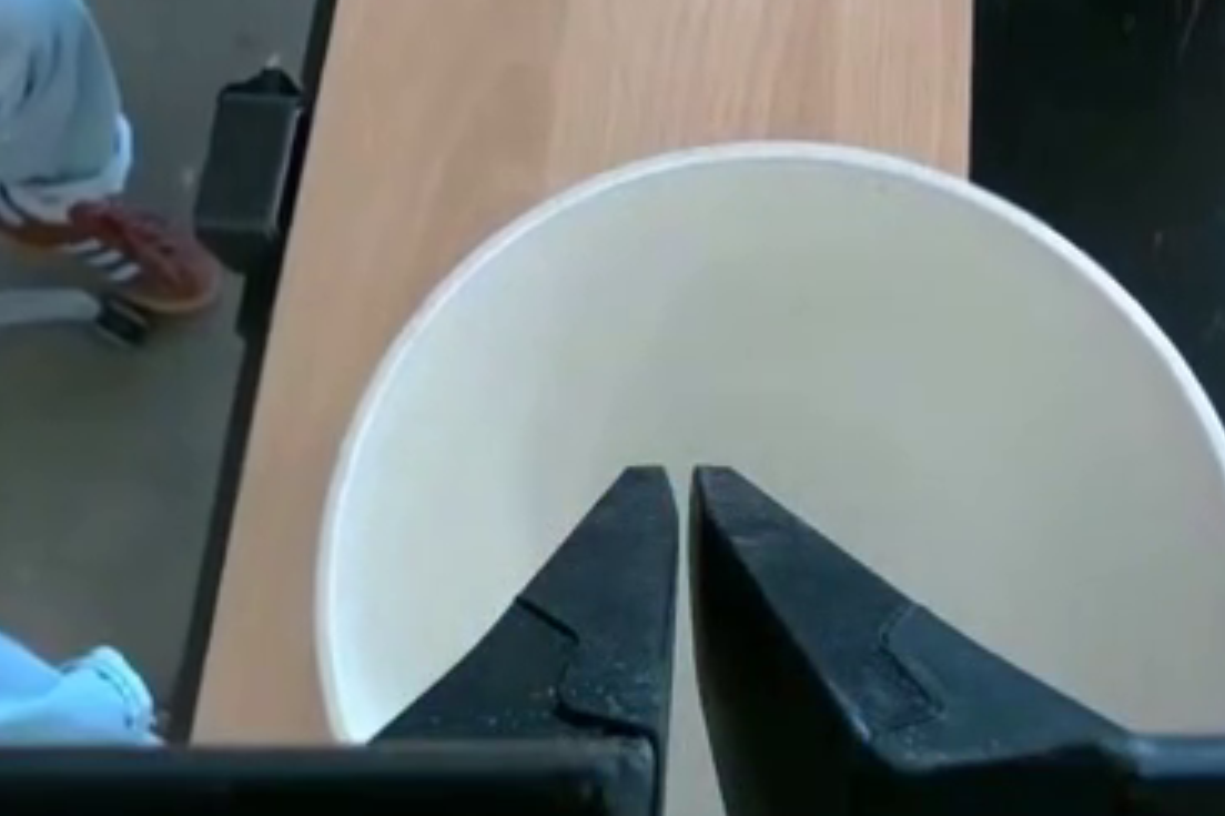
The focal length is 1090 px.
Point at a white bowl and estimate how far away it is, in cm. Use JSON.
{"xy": [783, 311], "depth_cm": 20.9}
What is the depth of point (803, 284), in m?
0.206
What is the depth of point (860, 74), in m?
0.325
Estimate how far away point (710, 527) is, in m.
0.091
